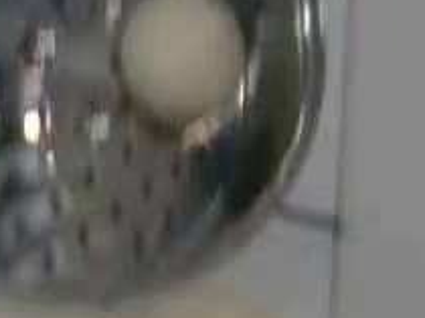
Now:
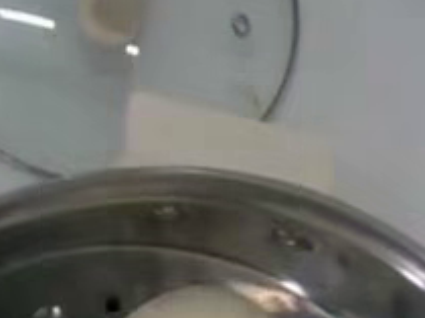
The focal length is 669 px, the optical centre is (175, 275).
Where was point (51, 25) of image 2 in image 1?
out of view
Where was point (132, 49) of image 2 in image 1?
out of view
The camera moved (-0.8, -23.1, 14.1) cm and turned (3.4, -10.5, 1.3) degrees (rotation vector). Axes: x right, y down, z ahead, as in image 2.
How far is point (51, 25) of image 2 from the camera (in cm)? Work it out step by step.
In image 1: out of view, so can't triangulate
Depth by eye ≈ 43.0 cm
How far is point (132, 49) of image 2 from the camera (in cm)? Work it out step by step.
In image 1: out of view, so can't triangulate
Depth by eye ≈ 44.1 cm
